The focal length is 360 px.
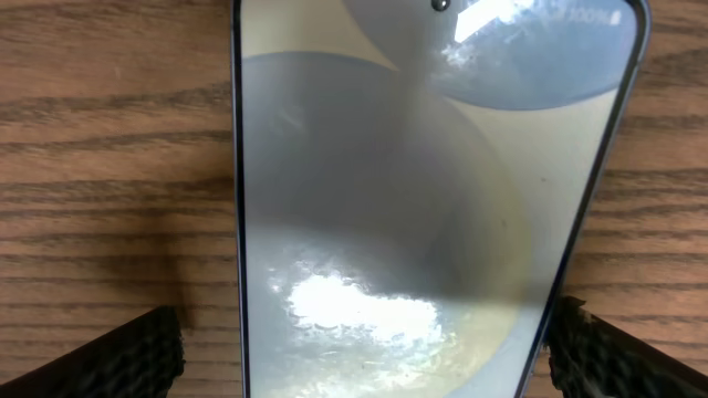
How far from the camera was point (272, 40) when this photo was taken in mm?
70

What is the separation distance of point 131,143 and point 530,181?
9.0cm

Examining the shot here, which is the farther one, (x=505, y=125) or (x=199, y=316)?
(x=199, y=316)

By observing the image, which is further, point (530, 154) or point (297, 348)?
point (297, 348)

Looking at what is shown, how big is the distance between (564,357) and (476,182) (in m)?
0.050

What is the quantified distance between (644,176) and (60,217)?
0.140 metres

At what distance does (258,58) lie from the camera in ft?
0.234

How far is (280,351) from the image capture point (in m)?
0.098

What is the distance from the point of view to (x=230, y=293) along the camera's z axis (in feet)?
0.314

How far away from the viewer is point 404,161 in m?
0.078

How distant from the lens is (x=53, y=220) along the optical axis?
0.089 metres

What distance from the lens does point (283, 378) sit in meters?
0.102

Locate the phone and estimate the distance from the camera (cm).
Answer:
[365,333], 9.5 cm

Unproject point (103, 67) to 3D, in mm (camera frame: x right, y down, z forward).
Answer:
(-53, -28, 76)

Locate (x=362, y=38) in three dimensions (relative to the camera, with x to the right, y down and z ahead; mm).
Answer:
(1, -31, 69)

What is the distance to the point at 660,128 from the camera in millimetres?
78

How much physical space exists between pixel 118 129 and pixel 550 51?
9.2cm
